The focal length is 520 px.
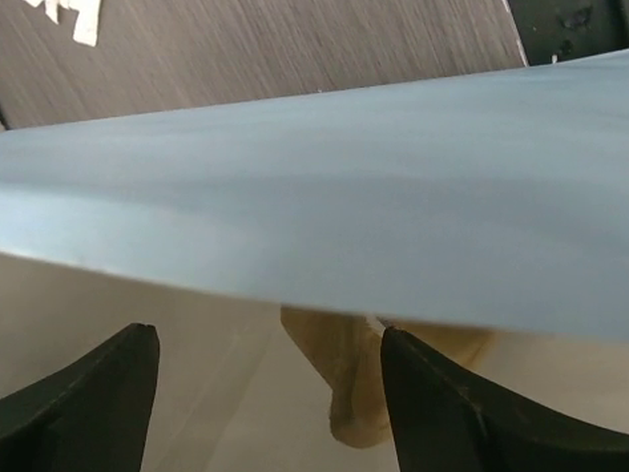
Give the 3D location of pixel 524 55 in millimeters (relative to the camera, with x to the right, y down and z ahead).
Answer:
(107, -92, 279)

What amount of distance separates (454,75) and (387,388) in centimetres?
20.5

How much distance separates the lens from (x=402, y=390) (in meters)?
0.12

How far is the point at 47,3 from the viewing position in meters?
0.35

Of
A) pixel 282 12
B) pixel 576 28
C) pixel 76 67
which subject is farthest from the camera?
pixel 76 67

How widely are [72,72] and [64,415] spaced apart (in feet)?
1.17

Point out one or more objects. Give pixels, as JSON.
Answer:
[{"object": "bag", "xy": [384, 174]}]

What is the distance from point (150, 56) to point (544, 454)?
1.143ft

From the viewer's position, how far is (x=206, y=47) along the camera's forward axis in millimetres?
331

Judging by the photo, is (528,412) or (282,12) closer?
(528,412)

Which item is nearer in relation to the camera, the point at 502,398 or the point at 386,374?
the point at 502,398

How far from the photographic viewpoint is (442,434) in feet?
0.31

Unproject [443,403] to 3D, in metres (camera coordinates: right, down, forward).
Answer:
(0.023, 0.030, 0.094)

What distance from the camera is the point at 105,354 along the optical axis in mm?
110

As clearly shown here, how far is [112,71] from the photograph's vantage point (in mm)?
363

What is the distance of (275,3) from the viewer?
1.001 ft

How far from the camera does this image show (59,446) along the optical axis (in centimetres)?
7.6

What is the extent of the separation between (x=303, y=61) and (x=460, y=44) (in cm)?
8.8
